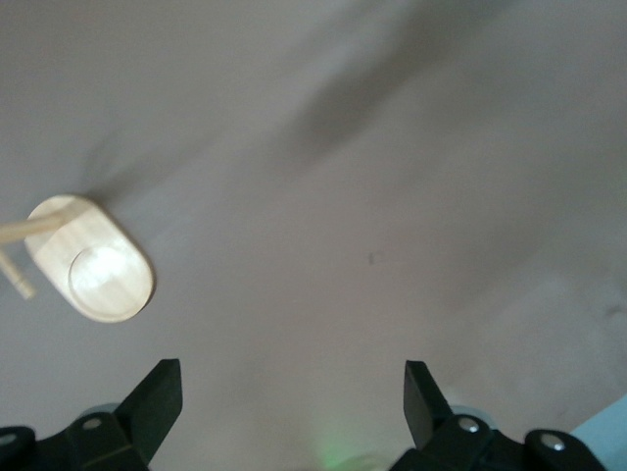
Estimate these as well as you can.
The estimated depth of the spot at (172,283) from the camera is sixty-one centimetres.
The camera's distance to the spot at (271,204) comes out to sixty centimetres.
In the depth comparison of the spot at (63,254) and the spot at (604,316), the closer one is the spot at (63,254).
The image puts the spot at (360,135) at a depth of fifty-nine centimetres.
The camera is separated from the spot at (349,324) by sixty-five centimetres.
